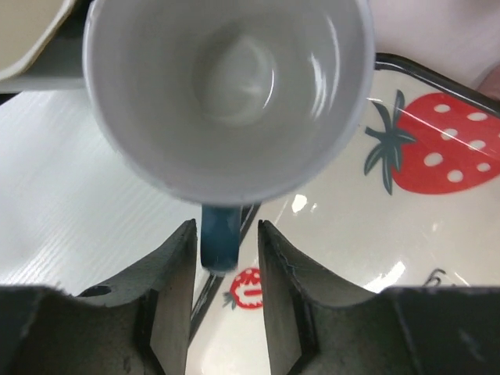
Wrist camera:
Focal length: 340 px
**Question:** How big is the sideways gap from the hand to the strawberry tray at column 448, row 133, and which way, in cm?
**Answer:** 12.3 centimetres to the right

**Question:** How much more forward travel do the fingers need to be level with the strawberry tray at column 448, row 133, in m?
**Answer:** 0.060 metres

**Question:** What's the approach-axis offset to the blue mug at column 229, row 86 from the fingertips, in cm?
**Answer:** 8.5 centimetres

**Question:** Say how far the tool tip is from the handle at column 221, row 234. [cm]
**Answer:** 2.4 centimetres

